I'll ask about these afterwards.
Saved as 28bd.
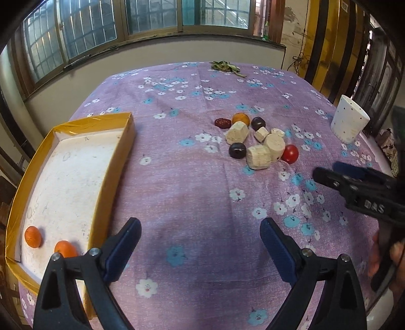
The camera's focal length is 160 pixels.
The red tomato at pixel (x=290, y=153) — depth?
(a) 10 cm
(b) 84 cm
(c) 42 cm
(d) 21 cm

d

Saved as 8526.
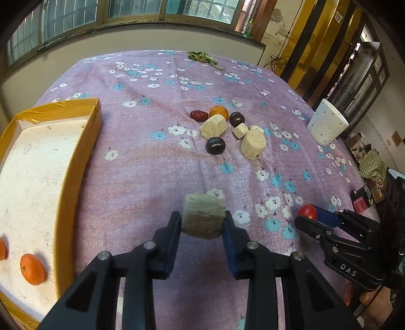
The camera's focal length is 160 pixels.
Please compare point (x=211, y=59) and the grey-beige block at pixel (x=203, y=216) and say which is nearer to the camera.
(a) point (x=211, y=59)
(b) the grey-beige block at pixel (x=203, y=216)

b

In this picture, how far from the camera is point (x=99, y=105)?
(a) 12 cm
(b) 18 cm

b

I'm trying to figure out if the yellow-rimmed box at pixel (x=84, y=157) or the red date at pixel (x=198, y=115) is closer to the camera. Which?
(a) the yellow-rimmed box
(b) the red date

a

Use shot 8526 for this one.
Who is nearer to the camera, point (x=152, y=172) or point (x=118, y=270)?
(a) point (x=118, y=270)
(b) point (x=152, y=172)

a

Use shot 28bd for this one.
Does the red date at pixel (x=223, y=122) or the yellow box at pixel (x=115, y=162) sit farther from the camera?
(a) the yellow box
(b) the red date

b

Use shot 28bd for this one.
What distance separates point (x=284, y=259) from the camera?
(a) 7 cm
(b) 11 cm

a

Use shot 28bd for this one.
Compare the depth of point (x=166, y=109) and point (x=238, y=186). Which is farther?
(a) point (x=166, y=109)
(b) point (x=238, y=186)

a

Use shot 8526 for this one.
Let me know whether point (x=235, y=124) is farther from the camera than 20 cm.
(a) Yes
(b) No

a

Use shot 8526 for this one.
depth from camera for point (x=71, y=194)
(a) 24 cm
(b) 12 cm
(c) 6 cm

b

